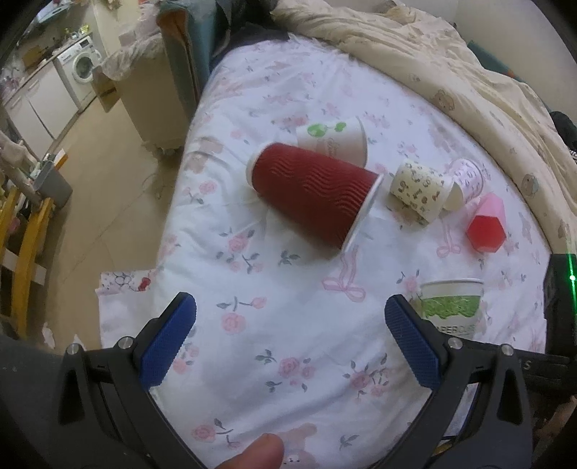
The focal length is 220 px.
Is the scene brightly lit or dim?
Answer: Brightly lit.
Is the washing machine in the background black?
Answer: No, it's white.
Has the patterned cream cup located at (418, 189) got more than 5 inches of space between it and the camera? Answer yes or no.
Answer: Yes.
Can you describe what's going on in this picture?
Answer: Several cups, including a large dark red one and some pale patterned ones, lie on a bed covered with a pink floral sheet. Black gripper parts reach in from the bottom and right edges, near a green and white cup. A room with a tan floor and a white washing machine is visible at the upper left.
